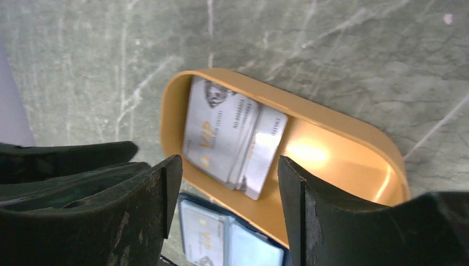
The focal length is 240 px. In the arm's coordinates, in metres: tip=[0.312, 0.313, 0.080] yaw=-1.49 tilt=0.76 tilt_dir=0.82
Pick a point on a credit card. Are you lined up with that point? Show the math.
Credit card: at (272, 119)
Where the gripper would land if lowered vertically: (264, 138)
Gap right in the image ≈ 0.006 m
Gap up in the image ≈ 0.017 m
Image right, in the arm's axes = (cos(yaw), sin(yaw)) = (cos(-1.49), sin(-1.49)) = (0.081, -0.997)
Image up, in the arm's axes = (-sin(yaw), cos(yaw)) = (0.997, 0.081)
Move = gap right * image right + gap up * image up = 0.006 * (0.081, -0.997) + 0.017 * (0.997, 0.081) = (0.017, -0.005) m
New position = tip + move = (0.312, 0.313) + (0.017, -0.005) = (0.329, 0.308) m
Distance to move = sqrt(0.017^2 + (-0.005)^2) = 0.018 m
Lined up (within 0.02 m)? 0.018 < 0.02, so yes
